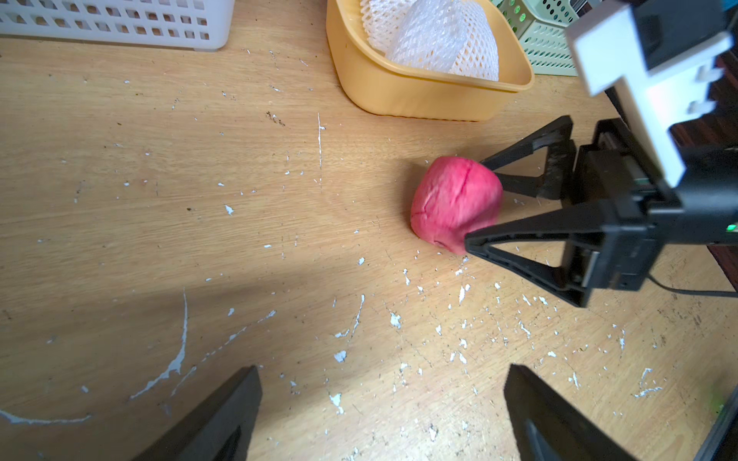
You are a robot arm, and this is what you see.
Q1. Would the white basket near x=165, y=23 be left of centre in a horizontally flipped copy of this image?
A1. no

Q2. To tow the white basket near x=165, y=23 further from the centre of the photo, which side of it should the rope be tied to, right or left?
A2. left

